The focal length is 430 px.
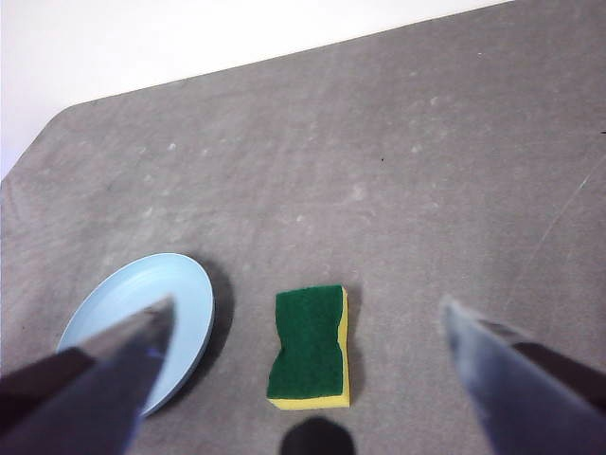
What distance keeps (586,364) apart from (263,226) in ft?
1.147

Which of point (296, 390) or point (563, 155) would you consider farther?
point (563, 155)

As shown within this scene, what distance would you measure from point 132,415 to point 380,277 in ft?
1.247

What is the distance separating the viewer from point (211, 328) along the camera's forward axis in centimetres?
44.4

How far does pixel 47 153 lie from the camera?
876mm

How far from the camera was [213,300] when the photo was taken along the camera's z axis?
1.485 ft

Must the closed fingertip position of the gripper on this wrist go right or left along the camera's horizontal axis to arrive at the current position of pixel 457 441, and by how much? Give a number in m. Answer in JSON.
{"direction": "right", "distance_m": 0.018}

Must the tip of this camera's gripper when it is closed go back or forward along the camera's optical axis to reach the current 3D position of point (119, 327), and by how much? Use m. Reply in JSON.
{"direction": "back", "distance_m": 0.042}

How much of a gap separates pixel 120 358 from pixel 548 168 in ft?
1.457

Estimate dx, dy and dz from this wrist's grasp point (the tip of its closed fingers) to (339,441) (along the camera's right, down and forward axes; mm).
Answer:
(23, 146, 209)

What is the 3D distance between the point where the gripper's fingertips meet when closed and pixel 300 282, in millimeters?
322

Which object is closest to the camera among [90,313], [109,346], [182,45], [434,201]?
[109,346]

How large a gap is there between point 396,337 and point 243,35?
0.598 meters

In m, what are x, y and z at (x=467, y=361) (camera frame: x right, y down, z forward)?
(0.036, 0.031, 0.099)

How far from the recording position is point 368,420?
0.076m

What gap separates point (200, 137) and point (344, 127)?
254mm

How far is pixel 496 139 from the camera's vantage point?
471 mm

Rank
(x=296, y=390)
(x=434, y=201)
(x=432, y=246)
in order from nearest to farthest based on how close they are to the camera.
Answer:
1. (x=296, y=390)
2. (x=432, y=246)
3. (x=434, y=201)

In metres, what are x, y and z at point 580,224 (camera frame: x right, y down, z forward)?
(0.239, -0.002, 0.379)

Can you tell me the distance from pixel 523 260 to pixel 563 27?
347 millimetres

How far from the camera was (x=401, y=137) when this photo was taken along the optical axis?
52.7 cm

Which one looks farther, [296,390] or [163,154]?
[163,154]

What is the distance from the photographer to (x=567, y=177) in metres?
0.411

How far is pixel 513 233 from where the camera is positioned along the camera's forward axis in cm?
39.7

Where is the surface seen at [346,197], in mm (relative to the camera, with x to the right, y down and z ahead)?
(42, -34, 502)

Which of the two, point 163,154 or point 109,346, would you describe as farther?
point 163,154

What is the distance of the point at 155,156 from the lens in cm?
71.1
